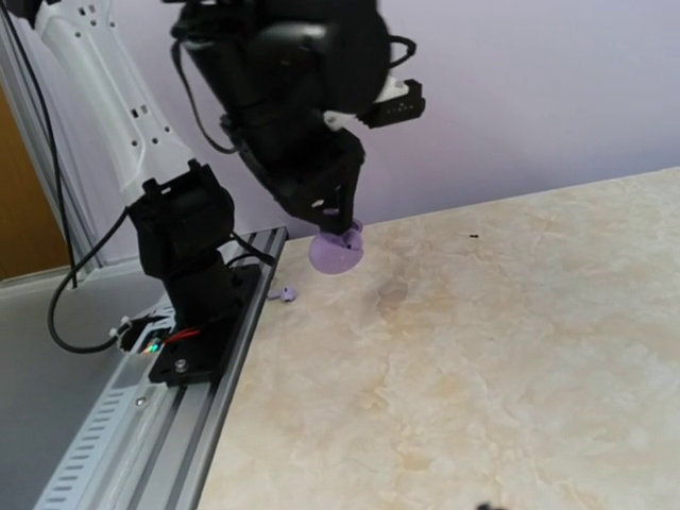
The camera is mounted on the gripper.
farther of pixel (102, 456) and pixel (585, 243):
pixel (585, 243)
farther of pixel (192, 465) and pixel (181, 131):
pixel (181, 131)
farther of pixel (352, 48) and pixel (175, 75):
pixel (175, 75)
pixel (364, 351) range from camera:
0.435 m
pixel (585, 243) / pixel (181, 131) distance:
0.502 m
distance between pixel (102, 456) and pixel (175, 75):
0.462 m
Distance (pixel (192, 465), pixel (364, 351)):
0.161 m
